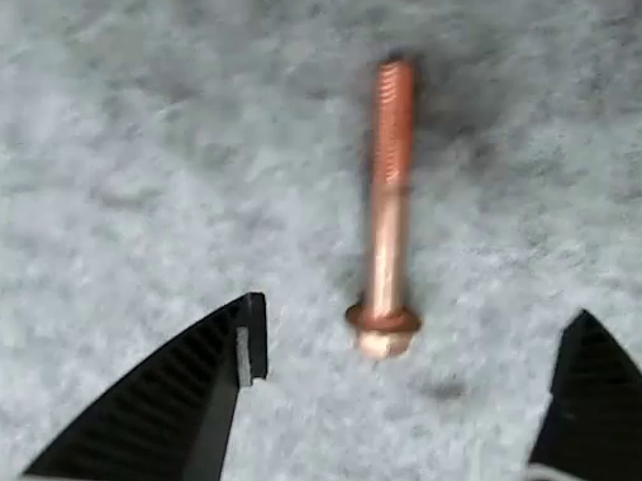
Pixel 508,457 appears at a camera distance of 0.190 metres.
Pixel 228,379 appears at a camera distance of 0.111 metres.
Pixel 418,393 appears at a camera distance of 0.183 metres.
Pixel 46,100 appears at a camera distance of 0.155 metres.
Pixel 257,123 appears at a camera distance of 0.150 metres.
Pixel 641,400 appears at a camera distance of 0.094 metres.
